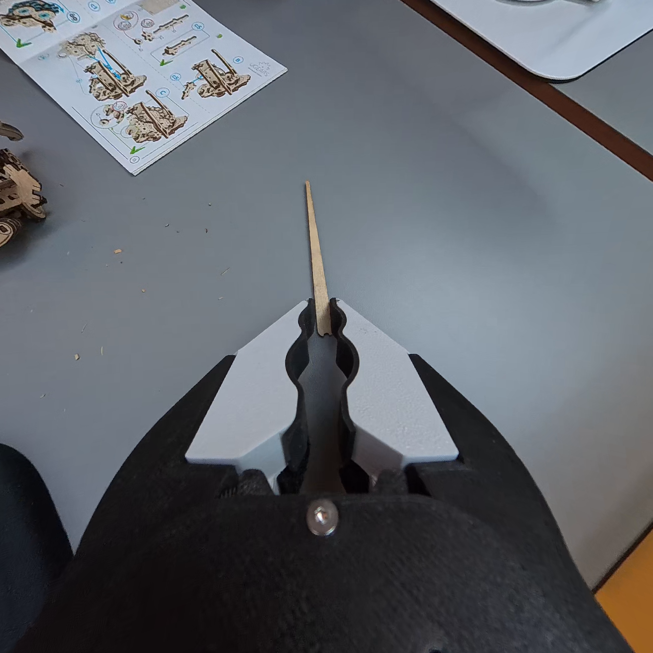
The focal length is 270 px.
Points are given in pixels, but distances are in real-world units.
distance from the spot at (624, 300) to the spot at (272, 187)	221mm.
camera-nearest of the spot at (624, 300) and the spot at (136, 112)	The spot at (624, 300).
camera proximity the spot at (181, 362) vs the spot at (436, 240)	The spot at (181, 362).
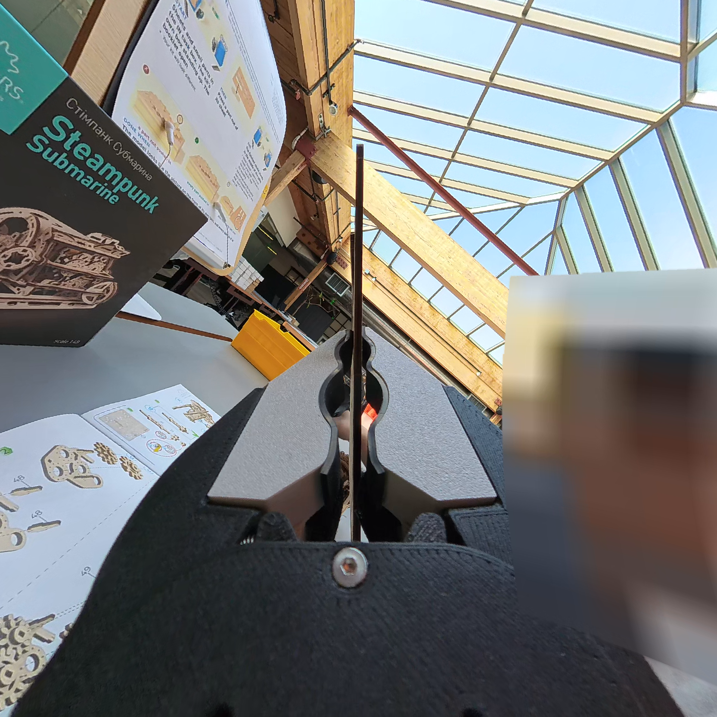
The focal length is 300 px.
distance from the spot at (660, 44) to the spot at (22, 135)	5688mm.
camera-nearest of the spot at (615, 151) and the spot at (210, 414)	The spot at (210, 414).
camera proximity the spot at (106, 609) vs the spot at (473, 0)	The spot at (106, 609).
